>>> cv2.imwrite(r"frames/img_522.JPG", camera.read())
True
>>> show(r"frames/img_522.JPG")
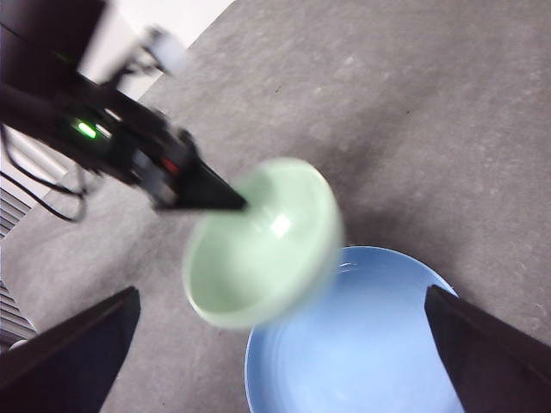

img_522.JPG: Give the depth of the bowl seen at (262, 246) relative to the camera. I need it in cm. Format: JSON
{"answer_cm": 35.3}
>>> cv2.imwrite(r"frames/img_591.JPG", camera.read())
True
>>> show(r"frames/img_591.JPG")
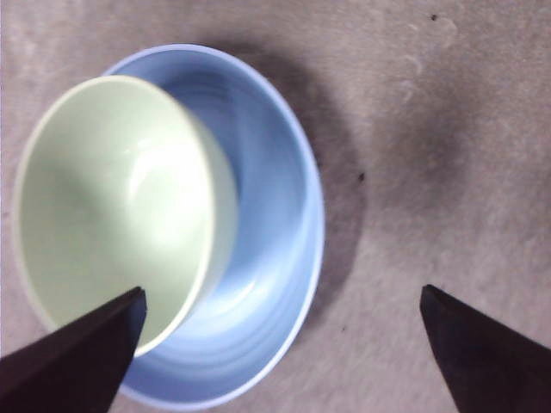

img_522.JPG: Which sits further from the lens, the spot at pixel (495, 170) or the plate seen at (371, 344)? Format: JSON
{"answer": "spot at pixel (495, 170)"}
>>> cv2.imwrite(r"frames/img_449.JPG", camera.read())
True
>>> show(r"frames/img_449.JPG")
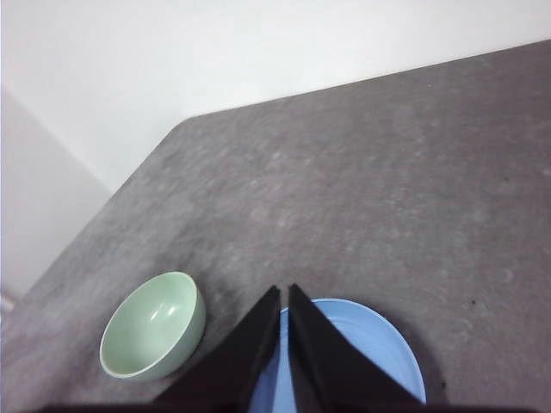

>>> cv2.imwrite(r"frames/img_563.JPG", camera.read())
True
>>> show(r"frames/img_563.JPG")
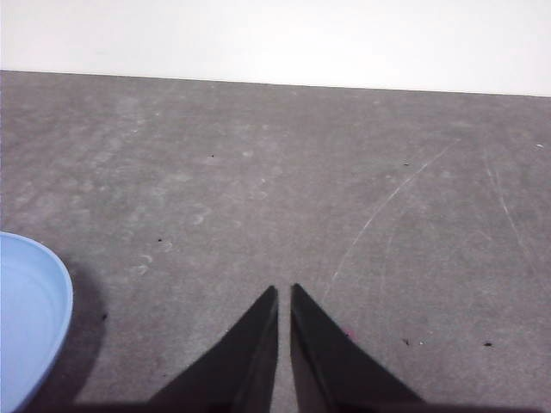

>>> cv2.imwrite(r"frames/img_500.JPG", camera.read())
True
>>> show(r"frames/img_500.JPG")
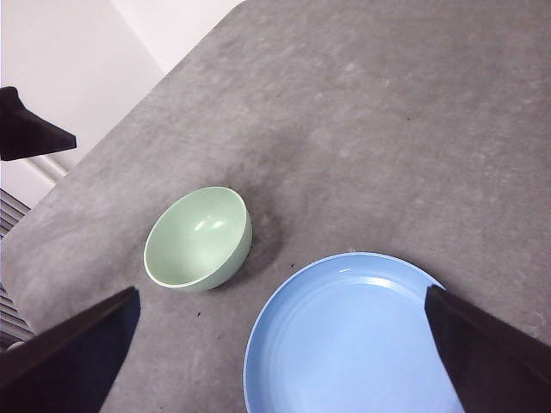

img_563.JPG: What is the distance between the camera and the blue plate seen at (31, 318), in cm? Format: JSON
{"answer_cm": 25.2}
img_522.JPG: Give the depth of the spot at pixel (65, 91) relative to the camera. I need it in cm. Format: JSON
{"answer_cm": 26.8}
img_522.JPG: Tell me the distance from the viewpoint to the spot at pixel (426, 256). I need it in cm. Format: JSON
{"answer_cm": 37.8}
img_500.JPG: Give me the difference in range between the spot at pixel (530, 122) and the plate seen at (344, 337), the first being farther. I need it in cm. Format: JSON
{"answer_cm": 6.7}
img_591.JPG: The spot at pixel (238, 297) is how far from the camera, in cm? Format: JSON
{"answer_cm": 22.8}
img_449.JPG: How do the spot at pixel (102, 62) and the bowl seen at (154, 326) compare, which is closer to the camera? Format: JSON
{"answer": "bowl seen at (154, 326)"}
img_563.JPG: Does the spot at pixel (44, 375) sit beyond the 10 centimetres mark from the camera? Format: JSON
{"answer": true}
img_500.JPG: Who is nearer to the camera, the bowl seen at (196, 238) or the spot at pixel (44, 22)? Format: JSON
{"answer": "bowl seen at (196, 238)"}
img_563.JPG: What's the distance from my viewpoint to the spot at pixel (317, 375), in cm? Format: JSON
{"answer_cm": 7.6}
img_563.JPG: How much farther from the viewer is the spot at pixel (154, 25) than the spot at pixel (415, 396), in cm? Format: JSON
{"answer_cm": 59.1}
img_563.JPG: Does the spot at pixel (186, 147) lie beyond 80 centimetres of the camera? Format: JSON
{"answer": false}
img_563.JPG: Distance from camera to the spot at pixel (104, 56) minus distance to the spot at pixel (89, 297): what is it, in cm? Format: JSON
{"answer_cm": 41.8}
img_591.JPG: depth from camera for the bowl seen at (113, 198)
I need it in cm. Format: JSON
{"answer_cm": 25.6}
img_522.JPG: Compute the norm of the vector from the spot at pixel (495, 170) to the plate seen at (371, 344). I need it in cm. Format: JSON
{"answer_cm": 22.0}
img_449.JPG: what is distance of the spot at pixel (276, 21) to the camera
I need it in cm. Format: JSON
{"answer_cm": 74.5}
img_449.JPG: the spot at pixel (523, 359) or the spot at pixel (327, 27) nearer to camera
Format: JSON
{"answer": "spot at pixel (523, 359)"}
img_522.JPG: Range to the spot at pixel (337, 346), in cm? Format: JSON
{"answer_cm": 35.5}
